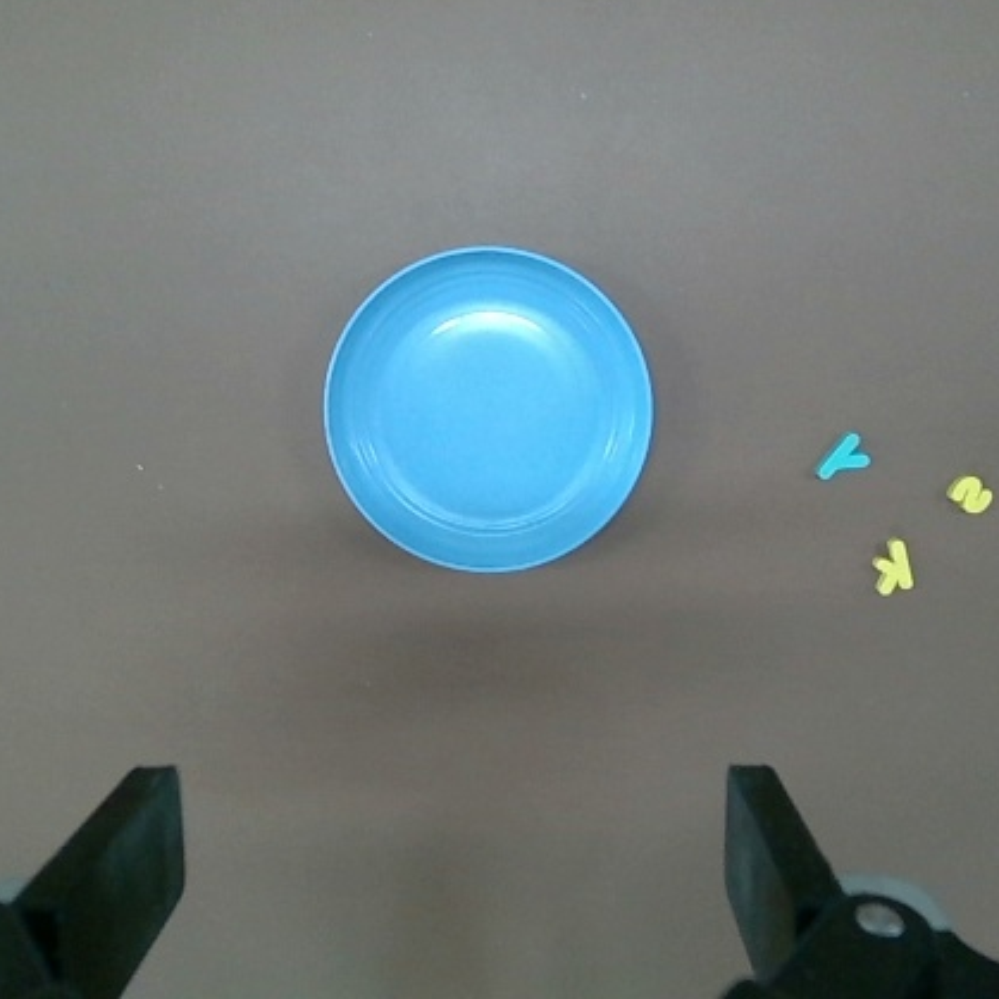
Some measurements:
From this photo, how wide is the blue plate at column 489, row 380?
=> ~197 mm
